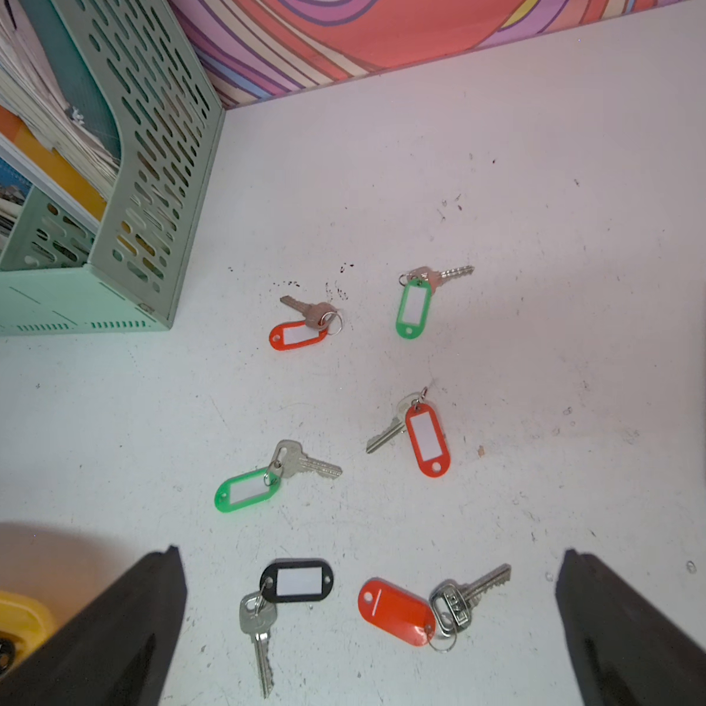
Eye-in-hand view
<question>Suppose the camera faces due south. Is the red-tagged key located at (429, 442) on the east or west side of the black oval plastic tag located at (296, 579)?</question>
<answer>West</answer>
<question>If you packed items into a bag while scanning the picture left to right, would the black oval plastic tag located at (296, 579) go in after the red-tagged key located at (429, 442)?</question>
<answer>No</answer>
